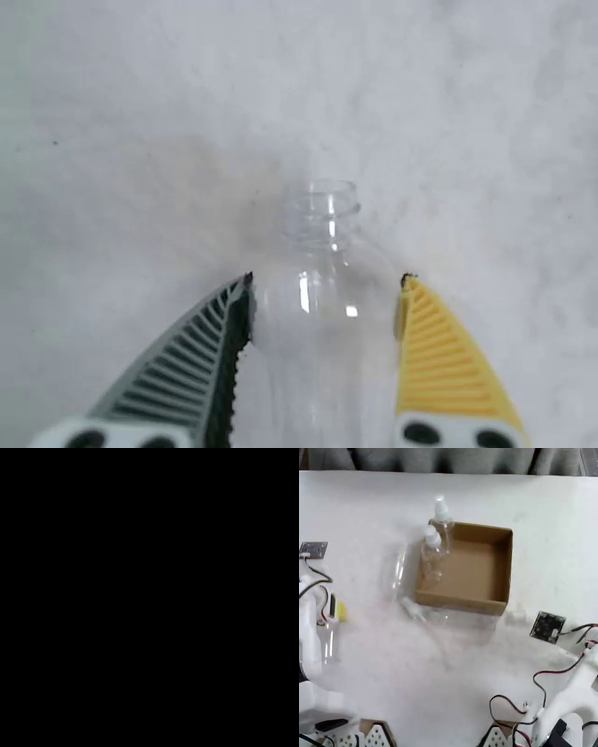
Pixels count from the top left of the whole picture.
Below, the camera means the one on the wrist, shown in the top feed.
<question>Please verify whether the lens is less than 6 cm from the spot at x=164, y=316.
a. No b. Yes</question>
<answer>a. No</answer>
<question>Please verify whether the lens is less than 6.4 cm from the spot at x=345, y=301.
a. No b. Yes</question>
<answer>a. No</answer>
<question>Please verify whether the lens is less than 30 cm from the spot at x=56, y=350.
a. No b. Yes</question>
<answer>b. Yes</answer>
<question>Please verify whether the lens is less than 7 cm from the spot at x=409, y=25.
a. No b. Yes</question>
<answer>a. No</answer>
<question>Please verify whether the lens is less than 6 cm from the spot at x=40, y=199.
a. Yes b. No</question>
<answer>b. No</answer>
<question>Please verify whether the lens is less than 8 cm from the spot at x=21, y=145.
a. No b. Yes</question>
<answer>a. No</answer>
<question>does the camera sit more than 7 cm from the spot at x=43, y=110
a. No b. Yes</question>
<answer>b. Yes</answer>
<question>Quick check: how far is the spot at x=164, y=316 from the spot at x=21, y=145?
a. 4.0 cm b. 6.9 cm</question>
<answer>b. 6.9 cm</answer>
